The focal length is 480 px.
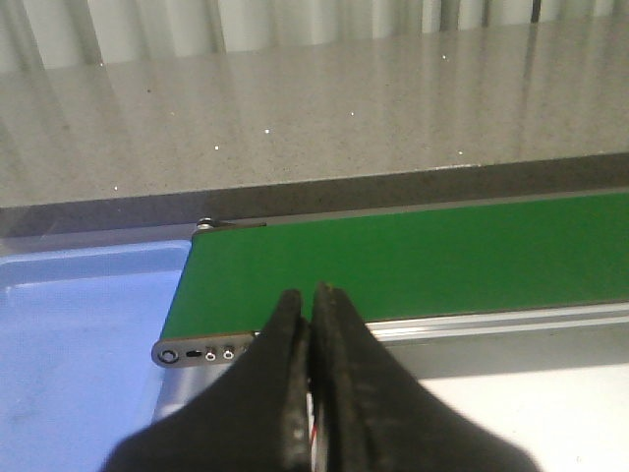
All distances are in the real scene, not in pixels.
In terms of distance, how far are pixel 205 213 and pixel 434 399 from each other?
0.495m

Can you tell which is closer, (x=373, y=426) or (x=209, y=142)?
(x=373, y=426)

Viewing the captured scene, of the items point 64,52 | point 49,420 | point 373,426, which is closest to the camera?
point 373,426

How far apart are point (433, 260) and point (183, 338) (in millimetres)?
220

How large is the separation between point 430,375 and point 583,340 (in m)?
0.140

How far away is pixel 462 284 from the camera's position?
397 mm

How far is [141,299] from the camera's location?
20.70 inches

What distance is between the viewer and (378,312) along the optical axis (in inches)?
14.93

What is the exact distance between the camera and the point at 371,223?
484mm

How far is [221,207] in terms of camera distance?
543mm

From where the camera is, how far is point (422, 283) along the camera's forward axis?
1.317ft

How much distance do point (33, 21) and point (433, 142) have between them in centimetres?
95.9

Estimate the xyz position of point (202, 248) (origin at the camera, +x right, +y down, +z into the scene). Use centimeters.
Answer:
(-11.2, 3.4, 47.9)

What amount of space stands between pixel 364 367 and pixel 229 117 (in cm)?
68.2

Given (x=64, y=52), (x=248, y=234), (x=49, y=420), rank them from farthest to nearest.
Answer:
(x=64, y=52)
(x=248, y=234)
(x=49, y=420)

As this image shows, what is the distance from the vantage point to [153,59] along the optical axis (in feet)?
3.634

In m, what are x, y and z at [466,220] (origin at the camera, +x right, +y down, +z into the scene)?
(0.148, 0.006, 0.472)

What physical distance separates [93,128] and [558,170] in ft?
2.113

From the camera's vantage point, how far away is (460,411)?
380mm

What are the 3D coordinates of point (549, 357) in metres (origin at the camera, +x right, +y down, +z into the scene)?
(0.200, 0.122, 0.414)

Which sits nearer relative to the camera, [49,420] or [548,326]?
[548,326]

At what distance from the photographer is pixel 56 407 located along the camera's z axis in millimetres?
415

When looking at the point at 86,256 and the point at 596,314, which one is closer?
the point at 596,314
